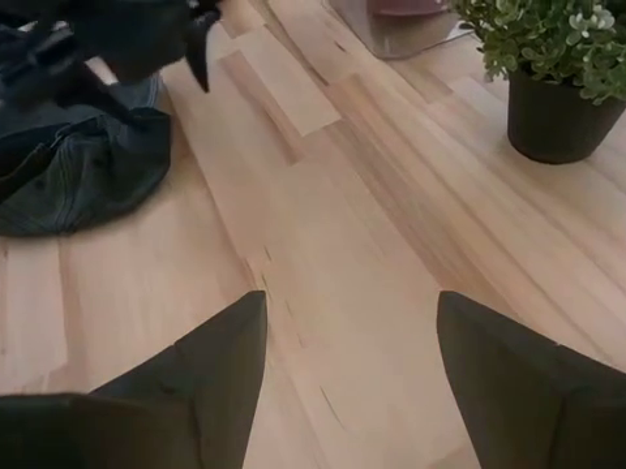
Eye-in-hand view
Comparing the spot at pixel (x=373, y=439) with the spot at pixel (x=393, y=188), the object at greater depth is the spot at pixel (x=393, y=188).
The depth of the spot at pixel (x=201, y=344) is 7.3 centimetres.
From the lens, the spot at pixel (x=341, y=330) is about 27.1 centimetres away.
Between the spot at pixel (x=281, y=150) and the spot at pixel (x=492, y=232), the one more in the foreground is the spot at pixel (x=492, y=232).
The spot at pixel (x=378, y=140) has a depth from the camera of 35.9 centimetres.
The spot at pixel (x=201, y=344) and the spot at pixel (x=341, y=330) sit about 20.7 centimetres from each other.
The actual distance between the spot at pixel (x=393, y=188) and the spot at pixel (x=373, y=439) is close to 18.0 centimetres.
